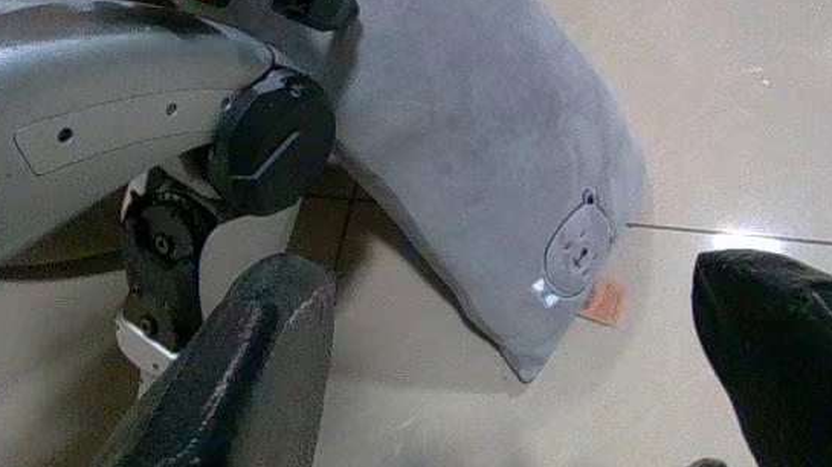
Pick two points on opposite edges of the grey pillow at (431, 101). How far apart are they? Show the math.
Real span ~ 18.1 cm
Edge pixels: (349, 170), (544, 8)
Span in the image = sqrt((544 - 349)**2 + (170 - 8)**2) = 254 px
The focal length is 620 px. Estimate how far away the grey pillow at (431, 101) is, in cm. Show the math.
Depth = focal length * real span / span in the image = 620 * 18.1 / 254 = 44.2 cm
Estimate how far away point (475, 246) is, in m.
0.454
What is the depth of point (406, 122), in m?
0.392
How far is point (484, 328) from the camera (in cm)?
50.6
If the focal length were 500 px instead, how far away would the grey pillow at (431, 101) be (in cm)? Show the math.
Depth = focal length * real span / span in the image = 500 * 18.1 / 254 = 35.6 cm
